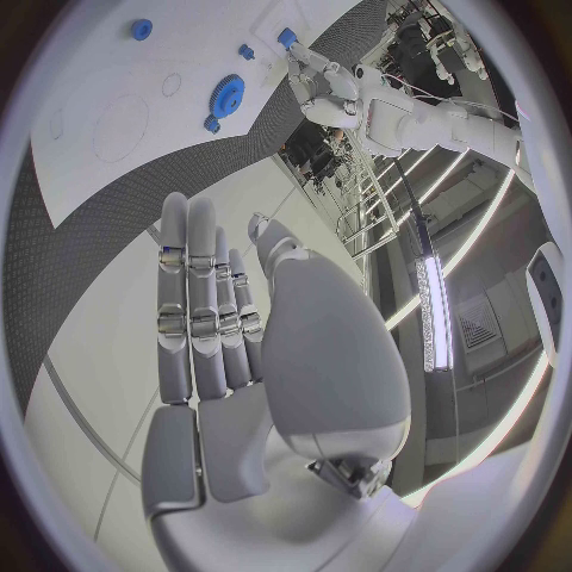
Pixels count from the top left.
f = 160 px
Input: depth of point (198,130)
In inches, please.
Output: about 7.3 inches
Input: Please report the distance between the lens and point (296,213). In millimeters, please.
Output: about 1100 millimeters
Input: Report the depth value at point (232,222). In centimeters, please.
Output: about 99.6 centimeters
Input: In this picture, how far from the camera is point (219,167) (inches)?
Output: about 13.8 inches
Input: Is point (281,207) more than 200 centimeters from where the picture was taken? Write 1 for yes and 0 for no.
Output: 0
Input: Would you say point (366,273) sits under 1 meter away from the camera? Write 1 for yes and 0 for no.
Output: 0
